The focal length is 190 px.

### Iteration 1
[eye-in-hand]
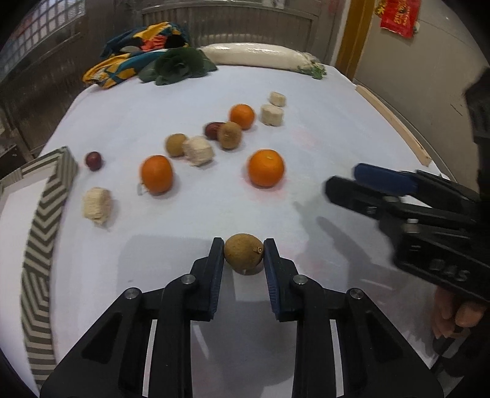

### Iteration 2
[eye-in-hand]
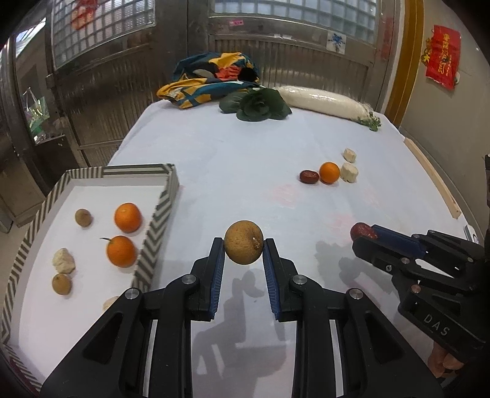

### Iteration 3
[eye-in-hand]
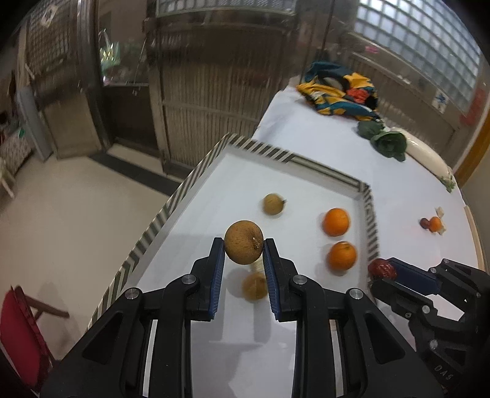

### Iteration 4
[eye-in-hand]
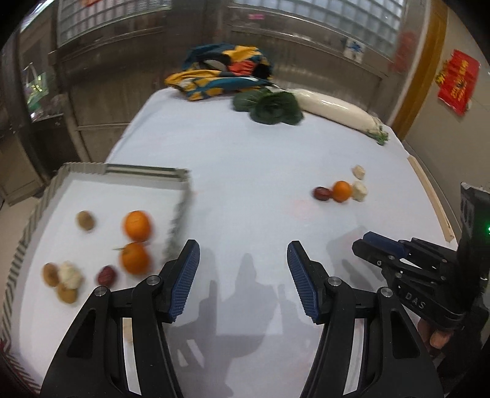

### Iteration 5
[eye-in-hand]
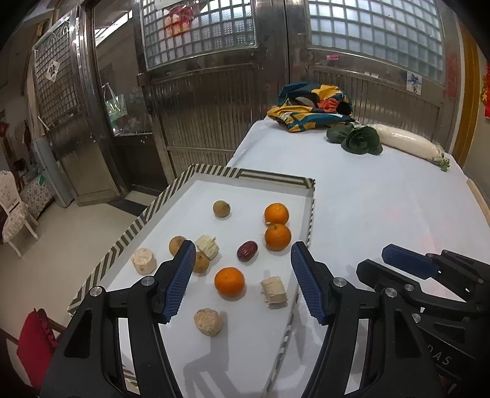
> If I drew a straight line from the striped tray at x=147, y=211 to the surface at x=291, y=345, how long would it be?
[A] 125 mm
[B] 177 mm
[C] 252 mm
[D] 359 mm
C
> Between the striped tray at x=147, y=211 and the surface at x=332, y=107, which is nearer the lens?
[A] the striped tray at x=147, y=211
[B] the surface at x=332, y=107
A
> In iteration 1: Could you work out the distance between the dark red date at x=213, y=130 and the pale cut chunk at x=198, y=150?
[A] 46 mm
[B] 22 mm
A
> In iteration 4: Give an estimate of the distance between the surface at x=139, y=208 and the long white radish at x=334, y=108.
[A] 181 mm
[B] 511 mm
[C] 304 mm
B
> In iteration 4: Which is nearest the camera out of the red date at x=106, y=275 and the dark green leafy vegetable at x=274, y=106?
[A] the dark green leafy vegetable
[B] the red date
B
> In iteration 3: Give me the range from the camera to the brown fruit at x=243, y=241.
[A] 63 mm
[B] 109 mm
B
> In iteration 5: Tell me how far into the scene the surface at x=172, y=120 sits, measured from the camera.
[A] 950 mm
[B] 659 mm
A
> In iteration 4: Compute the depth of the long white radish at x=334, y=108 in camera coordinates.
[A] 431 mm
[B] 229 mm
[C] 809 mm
A
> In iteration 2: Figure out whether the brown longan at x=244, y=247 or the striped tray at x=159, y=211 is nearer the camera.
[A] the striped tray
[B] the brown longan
B
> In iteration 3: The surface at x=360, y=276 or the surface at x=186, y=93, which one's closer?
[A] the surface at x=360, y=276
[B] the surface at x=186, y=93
A
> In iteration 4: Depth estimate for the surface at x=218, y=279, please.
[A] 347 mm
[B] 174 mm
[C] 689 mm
B
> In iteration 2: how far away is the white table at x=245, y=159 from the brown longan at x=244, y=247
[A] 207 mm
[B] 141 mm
A
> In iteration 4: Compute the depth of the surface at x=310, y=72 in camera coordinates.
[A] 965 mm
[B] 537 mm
B
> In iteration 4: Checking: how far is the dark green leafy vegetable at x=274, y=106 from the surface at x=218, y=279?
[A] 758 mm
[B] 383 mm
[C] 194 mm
B
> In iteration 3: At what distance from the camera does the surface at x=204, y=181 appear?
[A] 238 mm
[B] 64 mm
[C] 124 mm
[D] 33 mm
A
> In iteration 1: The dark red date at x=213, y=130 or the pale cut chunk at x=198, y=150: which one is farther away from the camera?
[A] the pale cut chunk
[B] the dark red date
B
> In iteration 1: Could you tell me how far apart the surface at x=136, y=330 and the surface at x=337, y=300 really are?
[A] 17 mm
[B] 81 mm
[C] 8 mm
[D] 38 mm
B
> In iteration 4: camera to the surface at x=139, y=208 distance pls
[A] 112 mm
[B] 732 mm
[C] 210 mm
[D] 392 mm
C
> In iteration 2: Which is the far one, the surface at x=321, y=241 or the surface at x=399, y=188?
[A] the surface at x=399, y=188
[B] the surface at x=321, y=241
A
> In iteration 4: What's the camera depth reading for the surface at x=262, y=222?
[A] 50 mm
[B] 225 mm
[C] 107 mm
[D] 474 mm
B
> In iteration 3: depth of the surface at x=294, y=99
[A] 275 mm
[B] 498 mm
B
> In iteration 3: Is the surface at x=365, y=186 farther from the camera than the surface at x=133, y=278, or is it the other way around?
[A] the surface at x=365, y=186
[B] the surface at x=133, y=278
A
